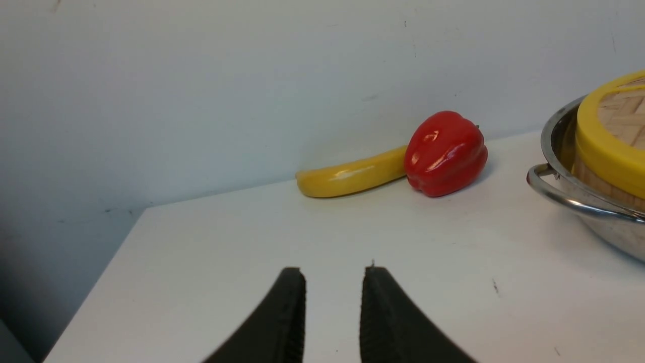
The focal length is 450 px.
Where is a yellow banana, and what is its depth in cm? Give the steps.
Pixel: (343, 179)
Endpoints: (351, 161), (358, 191)
Apparent span = √((358 - 351)² + (191 - 161)²) = 31 px
Physical span ≈ 3.5 cm
Distance = focal length × physical span / apparent span = 450 × 3.5 / 31 = 50.8 cm
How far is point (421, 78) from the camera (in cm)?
53.4
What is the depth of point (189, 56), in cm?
51.1
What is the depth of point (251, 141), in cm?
56.9
